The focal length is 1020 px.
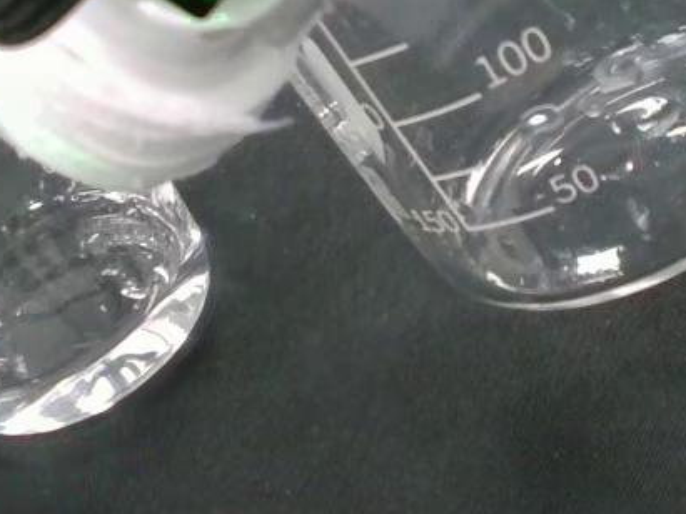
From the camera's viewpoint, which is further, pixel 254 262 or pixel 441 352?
pixel 254 262

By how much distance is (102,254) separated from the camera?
0.738 feet

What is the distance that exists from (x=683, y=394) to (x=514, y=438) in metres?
0.03

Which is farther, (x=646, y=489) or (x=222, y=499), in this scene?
(x=222, y=499)

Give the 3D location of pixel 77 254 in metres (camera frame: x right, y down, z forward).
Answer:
(-0.057, 0.000, 0.225)

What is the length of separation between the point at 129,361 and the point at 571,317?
3.50 inches

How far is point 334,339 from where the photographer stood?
202mm

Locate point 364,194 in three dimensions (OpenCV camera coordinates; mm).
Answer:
(5, -14, 230)

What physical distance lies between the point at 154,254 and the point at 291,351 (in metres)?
0.04

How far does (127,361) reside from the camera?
0.687ft

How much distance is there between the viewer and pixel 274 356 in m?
0.20

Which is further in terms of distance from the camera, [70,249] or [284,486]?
[70,249]

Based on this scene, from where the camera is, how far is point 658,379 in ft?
0.56

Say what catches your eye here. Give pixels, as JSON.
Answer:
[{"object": "beaker", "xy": [55, 321]}]

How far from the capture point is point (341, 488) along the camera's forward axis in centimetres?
17.6

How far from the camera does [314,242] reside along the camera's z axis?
22.4 cm

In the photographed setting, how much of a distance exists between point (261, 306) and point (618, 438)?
0.08 m

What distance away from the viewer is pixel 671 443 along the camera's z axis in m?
0.16
